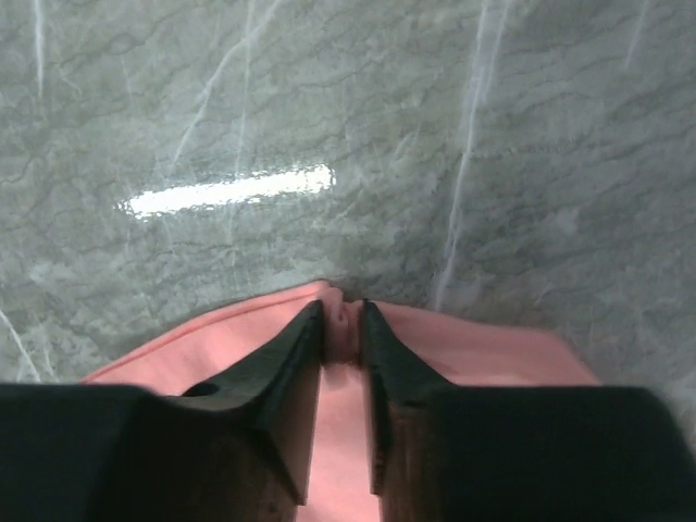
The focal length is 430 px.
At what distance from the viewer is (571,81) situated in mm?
126

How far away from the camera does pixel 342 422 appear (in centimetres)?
15.7

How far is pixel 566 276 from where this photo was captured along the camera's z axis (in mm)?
142

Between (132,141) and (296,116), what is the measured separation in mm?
60

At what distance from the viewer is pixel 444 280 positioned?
147mm

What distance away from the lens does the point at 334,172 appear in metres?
0.14

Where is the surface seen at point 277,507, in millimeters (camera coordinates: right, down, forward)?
(-15, 48, 83)

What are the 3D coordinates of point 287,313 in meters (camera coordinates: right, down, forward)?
(-0.025, 0.020, 0.155)

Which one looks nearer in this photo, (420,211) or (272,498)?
(272,498)

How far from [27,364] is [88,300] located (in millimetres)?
46

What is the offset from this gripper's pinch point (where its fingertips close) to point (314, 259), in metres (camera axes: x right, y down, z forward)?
(-0.009, -0.018, 0.002)

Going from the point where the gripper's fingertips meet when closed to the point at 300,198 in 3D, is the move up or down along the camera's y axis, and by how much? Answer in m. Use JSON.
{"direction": "up", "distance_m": 0.039}

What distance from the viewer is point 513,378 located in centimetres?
14.5

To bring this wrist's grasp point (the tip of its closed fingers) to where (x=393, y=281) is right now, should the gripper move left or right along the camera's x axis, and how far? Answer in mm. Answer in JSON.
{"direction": "right", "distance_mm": 18}

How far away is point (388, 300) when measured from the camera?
0.498 feet

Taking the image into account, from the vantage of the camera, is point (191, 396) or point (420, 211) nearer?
point (191, 396)

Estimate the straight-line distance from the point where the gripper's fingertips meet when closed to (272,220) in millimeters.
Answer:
40

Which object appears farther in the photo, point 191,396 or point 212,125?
point 212,125

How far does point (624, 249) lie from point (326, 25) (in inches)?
4.65

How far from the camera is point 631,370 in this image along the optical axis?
14.7 cm

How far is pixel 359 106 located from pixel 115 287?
0.378ft

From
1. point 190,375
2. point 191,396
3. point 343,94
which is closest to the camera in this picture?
point 191,396

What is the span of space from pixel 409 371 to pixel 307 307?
59 millimetres

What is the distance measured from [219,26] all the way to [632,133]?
132mm

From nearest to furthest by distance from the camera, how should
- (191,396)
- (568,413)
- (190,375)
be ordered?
1. (568,413)
2. (191,396)
3. (190,375)

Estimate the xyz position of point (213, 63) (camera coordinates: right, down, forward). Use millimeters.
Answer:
(-46, -63, 138)

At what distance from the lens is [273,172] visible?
0.14 metres
